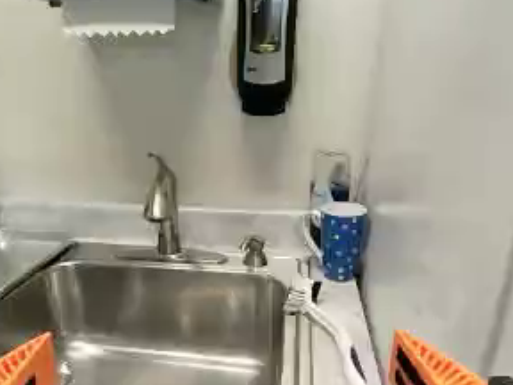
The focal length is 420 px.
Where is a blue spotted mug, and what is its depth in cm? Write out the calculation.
Pixel: (342, 220)
Endpoints: (333, 202), (333, 278)
Apparent span = 278 − 202 = 76 px
True span ≈ 14.9 cm
Depth = focal length × true span / apparent span = 420 × 14.9 / 76 = 82.3 cm
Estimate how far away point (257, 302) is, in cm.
87.1
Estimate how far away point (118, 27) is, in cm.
70.5
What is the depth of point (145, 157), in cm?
98.1
